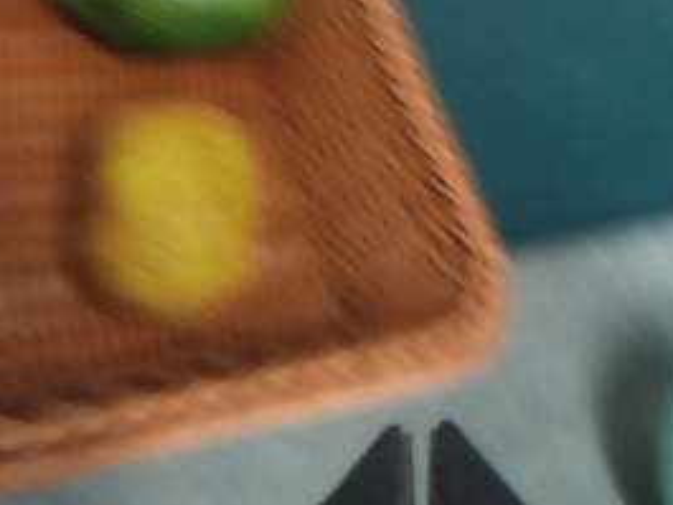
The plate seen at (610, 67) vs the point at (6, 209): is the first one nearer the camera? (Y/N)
N
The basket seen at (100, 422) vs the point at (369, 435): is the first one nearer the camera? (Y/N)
Y
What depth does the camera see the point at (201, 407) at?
Around 31.5 cm.
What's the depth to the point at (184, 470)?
Somewhere near 37.1 cm.
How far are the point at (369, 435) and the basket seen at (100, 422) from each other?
Best guess: 11.9 cm.
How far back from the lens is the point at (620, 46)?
Its depth is about 52.5 cm.
